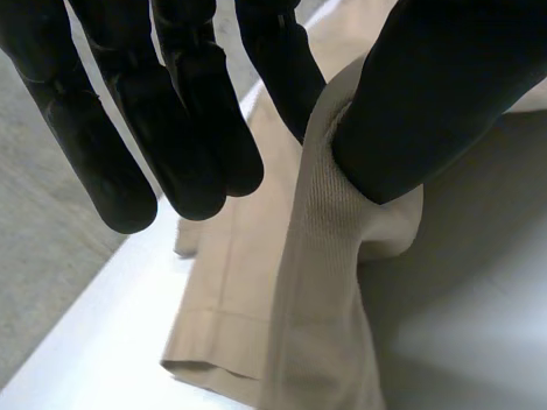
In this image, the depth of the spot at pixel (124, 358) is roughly 389 millimetres.
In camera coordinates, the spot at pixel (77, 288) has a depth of 629 millimetres.
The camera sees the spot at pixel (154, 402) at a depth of 308 millimetres.
